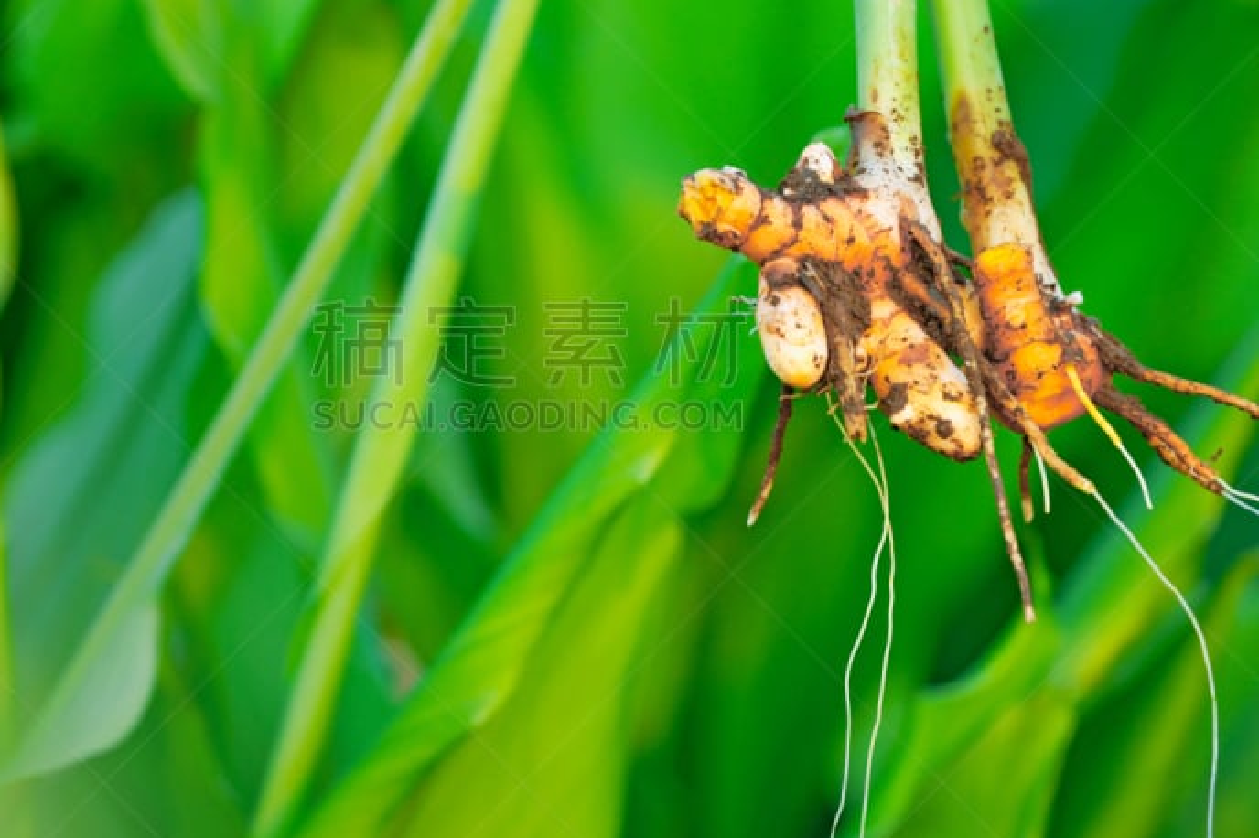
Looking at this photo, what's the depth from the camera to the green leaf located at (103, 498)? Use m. Around 0.688 m.
